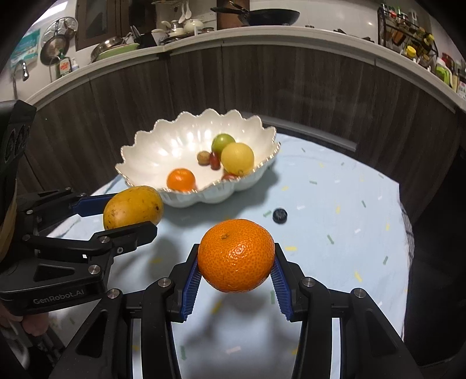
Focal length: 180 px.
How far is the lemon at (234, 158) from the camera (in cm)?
28.9
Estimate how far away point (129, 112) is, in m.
0.702
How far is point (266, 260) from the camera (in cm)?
8.9
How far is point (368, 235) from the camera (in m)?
0.210
